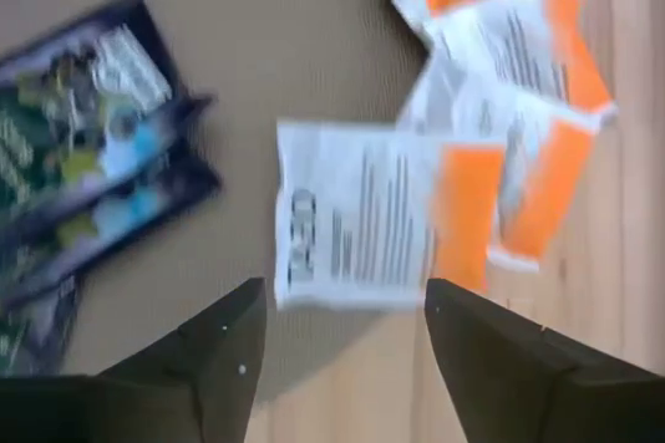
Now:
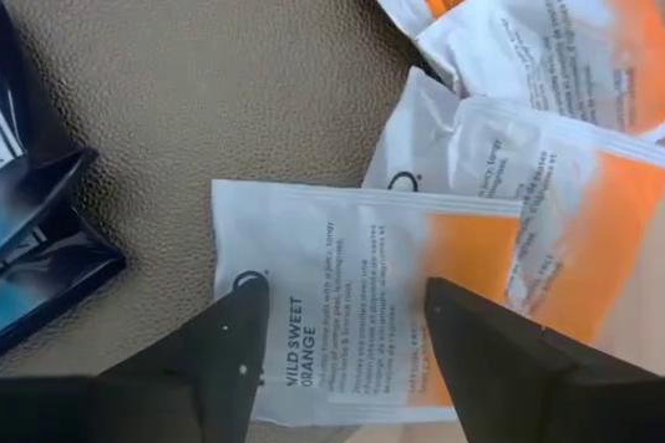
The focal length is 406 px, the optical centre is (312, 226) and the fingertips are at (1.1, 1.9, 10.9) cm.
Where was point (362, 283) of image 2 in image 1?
[388, 198]
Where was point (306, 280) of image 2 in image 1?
[347, 197]
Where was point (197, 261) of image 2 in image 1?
[266, 183]
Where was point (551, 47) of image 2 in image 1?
[510, 47]
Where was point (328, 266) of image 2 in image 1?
[363, 185]
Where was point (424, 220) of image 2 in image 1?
[437, 154]
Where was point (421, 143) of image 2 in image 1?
[435, 101]
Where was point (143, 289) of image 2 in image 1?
[229, 203]
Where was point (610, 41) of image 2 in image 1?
[552, 48]
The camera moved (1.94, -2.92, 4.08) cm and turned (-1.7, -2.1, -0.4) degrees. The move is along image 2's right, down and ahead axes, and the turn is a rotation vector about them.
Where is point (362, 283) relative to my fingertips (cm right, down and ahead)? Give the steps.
Match in image 1: (388, 198)
Lens distortion: small
Corrected for the turn = (388, 198) rotated by (1.7, 2.1, 0.4) degrees = (404, 186)
Parallax in y = 186 - 283 = -97 px
Pixels from centre = 186 - 226 = -40 px
Depth = (focal length * move down - pixels from centre * move ahead) / parallax = (406 * (-2.92) - (-40) * 4.08) / (-97) = (-1185.52 - (-163.2)) / (-97) = -1022.32 / (-97) = 10.5 cm
Right of the camera = (x - centre x) * depth / focal length = (362 - 312) * 10.5 / 406 = 1.3 cm
Down from the camera = (y - centre y) * depth / focal length = (283 - 226) * 10.5 / 406 = 1.5 cm
From the fingertips = (right, down, depth) - fingertips = (1.3, 1.5, 10.5) - (1.1, 1.9, 10.9) = (0.2, -0.4, -0.4) cm
Between the fingers? yes
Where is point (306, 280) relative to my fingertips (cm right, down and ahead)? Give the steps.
Match in image 1: (347, 197)
Lens distortion: small
Corrected for the turn = (347, 197) rotated by (1.7, 2.1, 0.4) degrees = (362, 185)
Parallax in y = 185 - 280 = -95 px
Pixels from centre = 185 - 226 = -41 px
Depth = (focal length * move down - pixels from centre * move ahead) / parallax = (406 * (-2.92) - (-41) * 4.08) / (-95) = (-1185.52 - (-167.28)) / (-95) = -1018.24 / (-95) = 10.7 cm
Right of the camera = (x - centre x) * depth / focal length = (306 - 312) * 10.7 / 406 = -0.2 cm
Down from the camera = (y - centre y) * depth / focal length = (280 - 226) * 10.7 / 406 = 1.4 cm
From the fingertips = (right, down, depth) - fingertips = (-0.2, 1.4, 10.7) - (1.1, 1.9, 10.9) = (-1.3, -0.5, -0.2) cm
Between the fingers? yes
